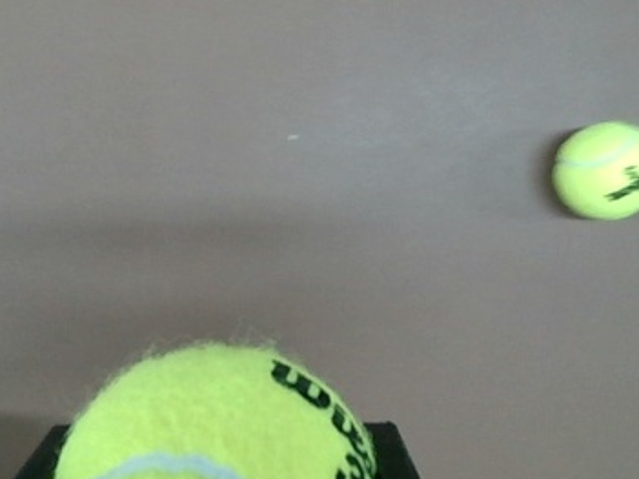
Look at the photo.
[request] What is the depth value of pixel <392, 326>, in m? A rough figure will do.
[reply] 0.55
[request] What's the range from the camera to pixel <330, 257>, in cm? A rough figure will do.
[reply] 55
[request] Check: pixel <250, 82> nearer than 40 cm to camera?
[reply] No
